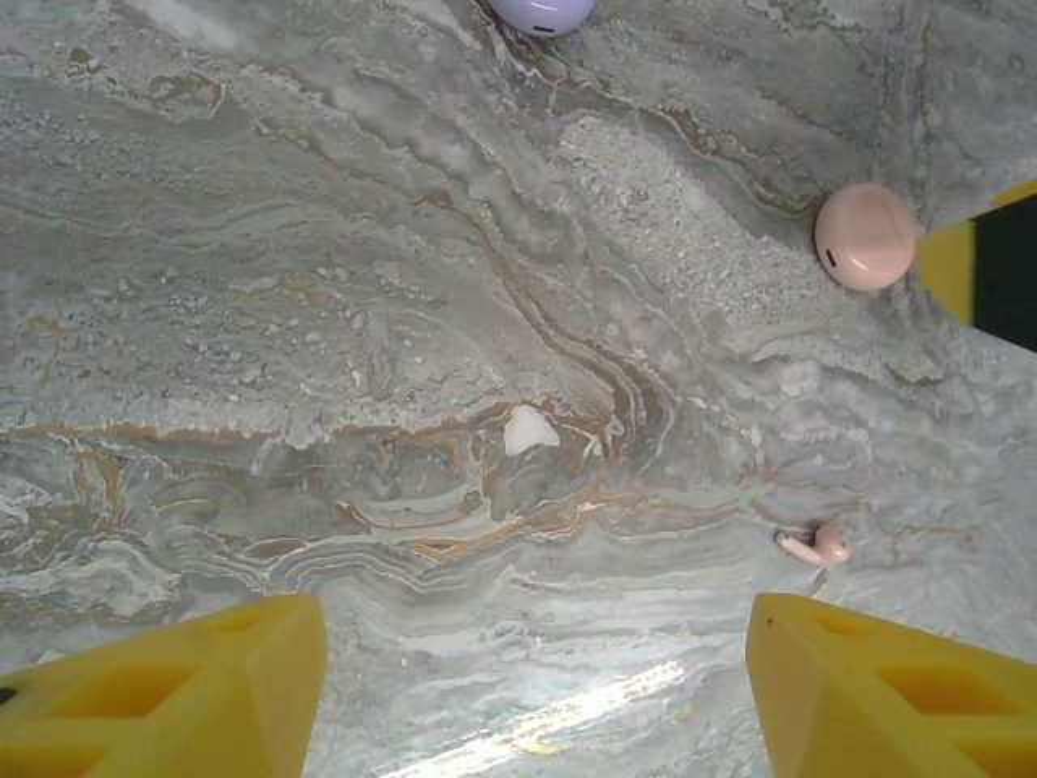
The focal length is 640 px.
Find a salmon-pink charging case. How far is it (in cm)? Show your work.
Position in the image: (866, 235)
Edges: (866, 183), (866, 290)
Size in the image = 290 - 183 = 107 px
Physical size ~ 4.8 cm
Depth = focal length * physical size / size in the image = 640 * 4.8 / 107 = 28.7 cm
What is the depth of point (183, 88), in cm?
20.5
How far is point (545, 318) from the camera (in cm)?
24.3
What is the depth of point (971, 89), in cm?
35.0
